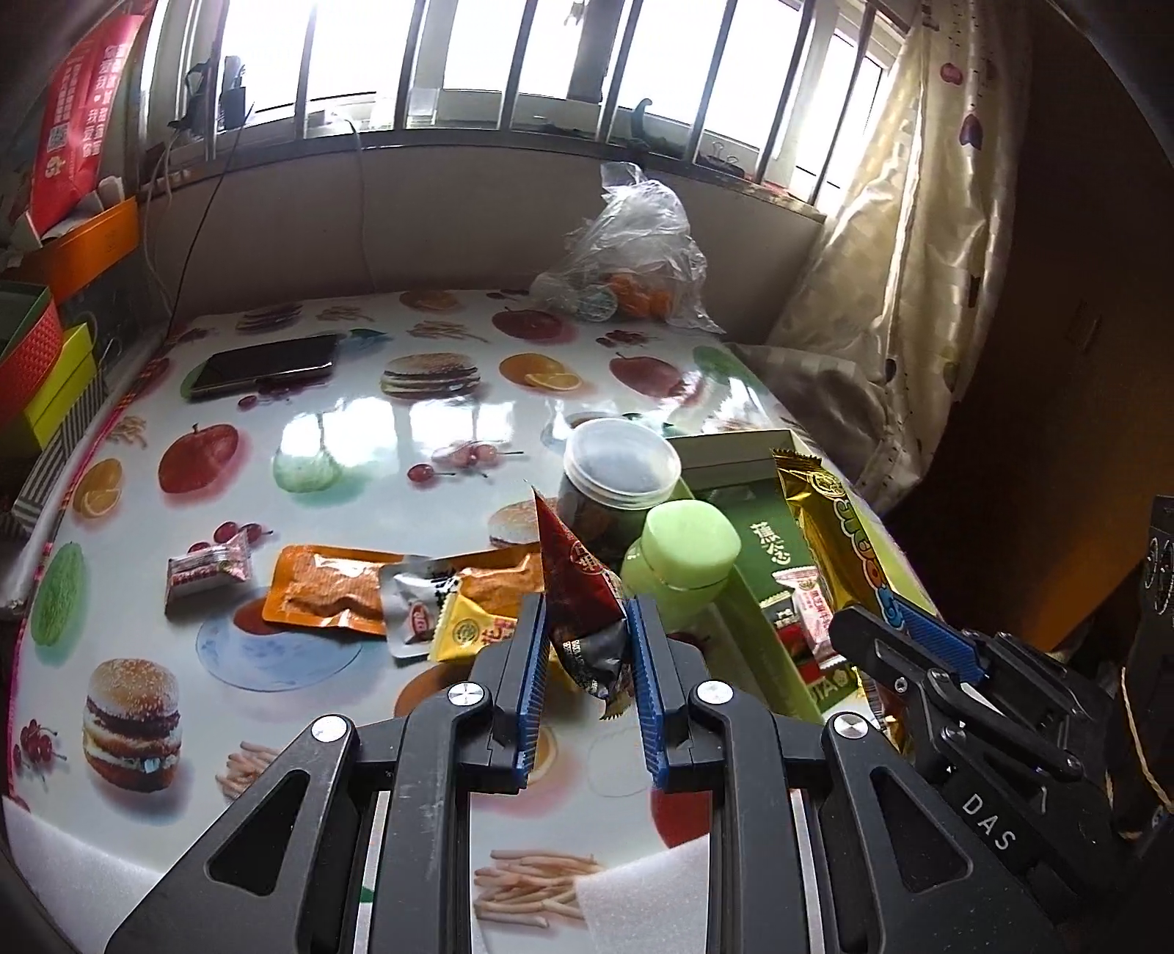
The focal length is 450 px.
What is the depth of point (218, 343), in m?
0.379
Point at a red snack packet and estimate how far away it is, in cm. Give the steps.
Position in the image: (585, 610)
Edge pixels: (546, 606), (622, 597)
Size in pixels = √((622 - 546)² + (606 - 597)²) = 77 px
Real size ≈ 1.9 cm
Distance = focal length · real size / size in pixels = 450 · 1.9 / 77 = 11.1 cm
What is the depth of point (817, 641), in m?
0.244
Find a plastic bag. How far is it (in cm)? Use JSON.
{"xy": [633, 263], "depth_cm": 48.0}
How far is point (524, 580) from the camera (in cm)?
25.1
